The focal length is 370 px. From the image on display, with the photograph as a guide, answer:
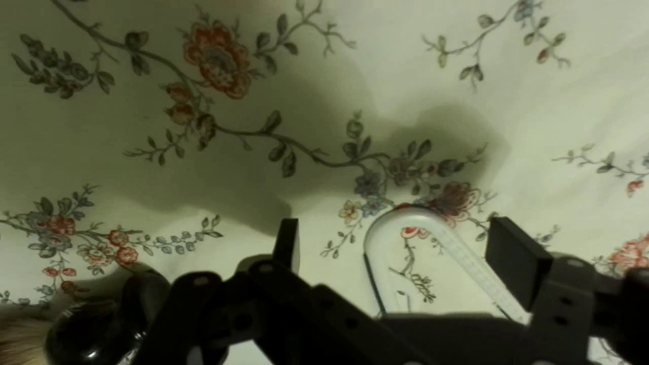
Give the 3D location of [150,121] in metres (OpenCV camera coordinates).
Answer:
(-0.068, -0.024, 0.143)

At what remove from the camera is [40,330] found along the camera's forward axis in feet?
0.590

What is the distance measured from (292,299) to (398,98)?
91 millimetres

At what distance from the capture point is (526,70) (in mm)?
147

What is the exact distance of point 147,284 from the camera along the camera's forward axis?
17.9cm

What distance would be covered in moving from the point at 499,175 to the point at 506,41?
2.34 inches

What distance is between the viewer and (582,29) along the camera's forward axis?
141 mm

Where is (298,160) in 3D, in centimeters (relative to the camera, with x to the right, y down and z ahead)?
(-1.2, -1.0, 15.7)

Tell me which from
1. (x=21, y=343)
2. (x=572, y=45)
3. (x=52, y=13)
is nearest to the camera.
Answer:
(x=52, y=13)

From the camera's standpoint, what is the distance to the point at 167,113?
0.142 meters

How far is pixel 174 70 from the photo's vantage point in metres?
0.134

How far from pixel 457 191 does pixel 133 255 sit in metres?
0.156

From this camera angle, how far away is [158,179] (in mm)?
156

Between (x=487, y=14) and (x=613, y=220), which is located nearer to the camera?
(x=487, y=14)

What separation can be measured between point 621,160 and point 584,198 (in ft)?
0.075

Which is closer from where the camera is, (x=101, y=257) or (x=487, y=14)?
(x=487, y=14)

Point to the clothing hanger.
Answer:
(471,263)

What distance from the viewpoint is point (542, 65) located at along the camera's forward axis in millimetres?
146
